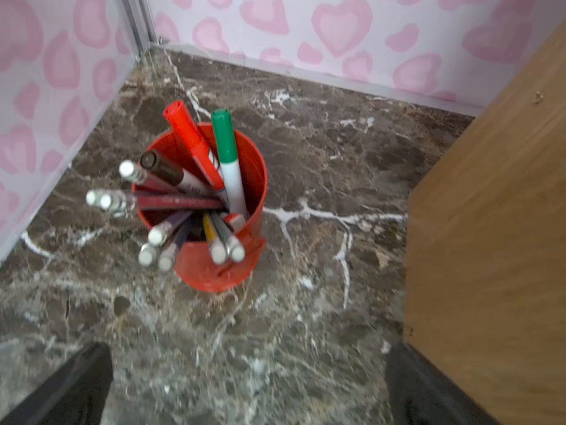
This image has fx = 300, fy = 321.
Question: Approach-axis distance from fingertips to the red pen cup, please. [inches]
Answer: Along the gripper's pointing direction, the red pen cup lies ahead of the fingertips by 4.8 inches.

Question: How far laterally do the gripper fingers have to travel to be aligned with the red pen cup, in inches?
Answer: For the fingers to line up with the red pen cup, the hand should shift 1.2 inches to the left.

